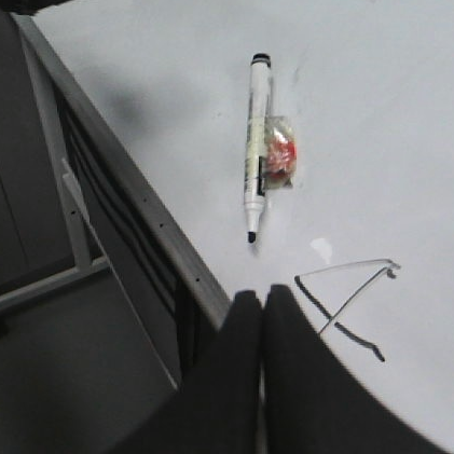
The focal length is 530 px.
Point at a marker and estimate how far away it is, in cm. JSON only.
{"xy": [260, 68], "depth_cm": 39.8}
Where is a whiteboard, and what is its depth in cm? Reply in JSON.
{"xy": [440, 63], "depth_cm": 33.8}
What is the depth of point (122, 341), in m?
1.34
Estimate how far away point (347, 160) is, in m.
0.35
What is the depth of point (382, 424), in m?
0.07
